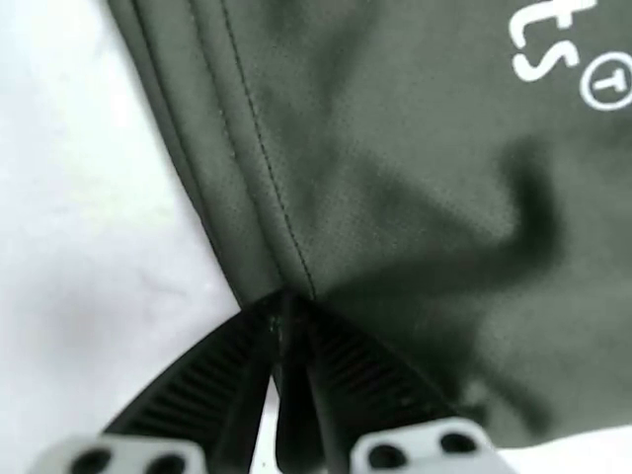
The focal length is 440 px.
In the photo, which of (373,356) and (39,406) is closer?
(373,356)

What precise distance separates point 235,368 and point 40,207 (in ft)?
0.246

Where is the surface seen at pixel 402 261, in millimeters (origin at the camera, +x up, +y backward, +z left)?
(-7, -122, -24)

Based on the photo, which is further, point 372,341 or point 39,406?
point 39,406

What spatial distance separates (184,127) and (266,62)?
0.027 metres

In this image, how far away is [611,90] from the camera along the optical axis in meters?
0.110

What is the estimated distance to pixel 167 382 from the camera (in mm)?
93

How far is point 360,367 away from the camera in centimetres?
9.9

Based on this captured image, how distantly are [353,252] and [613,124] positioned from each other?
0.072m

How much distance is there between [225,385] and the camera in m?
0.094

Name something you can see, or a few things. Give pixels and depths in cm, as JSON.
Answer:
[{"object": "limp dark shirt", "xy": [395, 197], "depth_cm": 11.8}]

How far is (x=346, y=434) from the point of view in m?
0.082

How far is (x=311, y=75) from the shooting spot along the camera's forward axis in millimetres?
112

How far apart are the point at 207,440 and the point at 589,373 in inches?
3.98

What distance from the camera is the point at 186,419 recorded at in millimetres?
84

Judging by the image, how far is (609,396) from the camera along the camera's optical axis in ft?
0.396

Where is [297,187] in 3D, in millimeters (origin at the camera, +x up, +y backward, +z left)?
(13, -120, 5)
